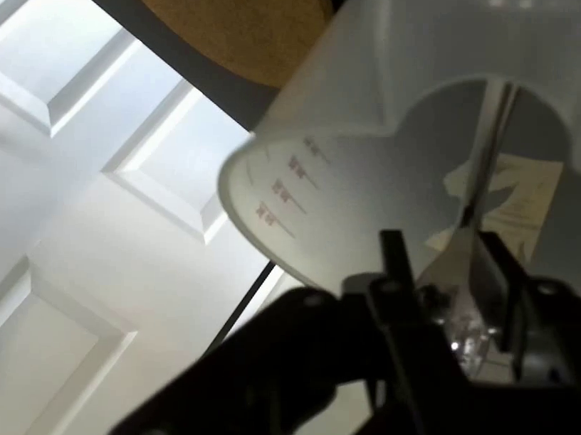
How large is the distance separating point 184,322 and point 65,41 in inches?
21.17

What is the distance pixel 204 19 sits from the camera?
359 mm

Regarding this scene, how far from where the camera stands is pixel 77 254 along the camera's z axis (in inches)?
35.85

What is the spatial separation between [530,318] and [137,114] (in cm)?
92.5

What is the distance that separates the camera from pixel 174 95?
972mm

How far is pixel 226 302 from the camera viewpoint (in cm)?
92.5

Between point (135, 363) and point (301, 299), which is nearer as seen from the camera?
point (301, 299)

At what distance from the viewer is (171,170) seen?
954 mm

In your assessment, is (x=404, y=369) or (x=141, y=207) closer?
(x=404, y=369)

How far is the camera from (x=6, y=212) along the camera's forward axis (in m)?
0.906

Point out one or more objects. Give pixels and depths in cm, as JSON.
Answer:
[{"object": "silver spoon", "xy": [462, 267], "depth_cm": 16.2}]

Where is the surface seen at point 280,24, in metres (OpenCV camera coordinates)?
(-0.006, -0.113, 0.307)

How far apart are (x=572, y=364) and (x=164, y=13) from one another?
37.2 cm

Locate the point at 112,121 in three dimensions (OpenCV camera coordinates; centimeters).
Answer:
(-31.1, -17.0, 95.3)

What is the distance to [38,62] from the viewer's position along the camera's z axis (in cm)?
95.1

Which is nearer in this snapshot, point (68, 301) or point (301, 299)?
point (301, 299)

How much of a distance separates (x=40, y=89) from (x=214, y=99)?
0.585 metres

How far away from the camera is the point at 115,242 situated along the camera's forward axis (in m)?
0.922
